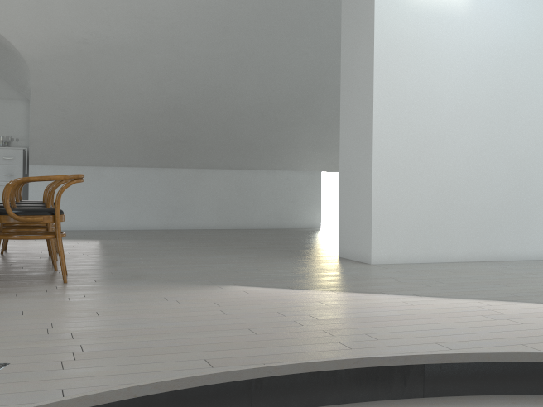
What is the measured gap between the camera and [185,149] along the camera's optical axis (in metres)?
10.6

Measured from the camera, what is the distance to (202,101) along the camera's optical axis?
9.79 m

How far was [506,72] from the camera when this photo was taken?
264 inches

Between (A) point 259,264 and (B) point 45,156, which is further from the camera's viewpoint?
(B) point 45,156

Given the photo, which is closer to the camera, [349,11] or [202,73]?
[349,11]

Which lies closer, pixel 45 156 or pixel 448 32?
pixel 448 32

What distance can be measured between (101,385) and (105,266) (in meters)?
3.56

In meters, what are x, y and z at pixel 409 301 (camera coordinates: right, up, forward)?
(0.81, -0.57, 4.28)

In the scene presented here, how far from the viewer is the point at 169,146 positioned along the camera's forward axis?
10.4m

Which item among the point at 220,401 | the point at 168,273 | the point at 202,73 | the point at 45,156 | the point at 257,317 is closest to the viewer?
the point at 220,401

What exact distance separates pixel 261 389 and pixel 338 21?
23.0ft

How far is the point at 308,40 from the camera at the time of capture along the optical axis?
9.21 metres

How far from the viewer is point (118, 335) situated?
128 inches

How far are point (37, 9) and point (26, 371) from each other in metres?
6.33

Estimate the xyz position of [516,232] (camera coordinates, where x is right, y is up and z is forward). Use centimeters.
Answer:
(229, -27, 679)

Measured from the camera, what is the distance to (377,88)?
6.29 meters

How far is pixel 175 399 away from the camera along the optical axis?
8.33ft

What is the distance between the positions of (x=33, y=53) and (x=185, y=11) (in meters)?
1.84

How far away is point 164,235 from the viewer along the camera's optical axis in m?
9.66

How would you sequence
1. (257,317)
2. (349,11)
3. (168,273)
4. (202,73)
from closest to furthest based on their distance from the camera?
(257,317)
(168,273)
(349,11)
(202,73)

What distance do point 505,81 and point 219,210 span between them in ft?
17.9

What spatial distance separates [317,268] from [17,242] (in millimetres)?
3868

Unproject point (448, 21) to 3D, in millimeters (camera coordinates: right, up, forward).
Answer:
(1586, 1631, 6500)
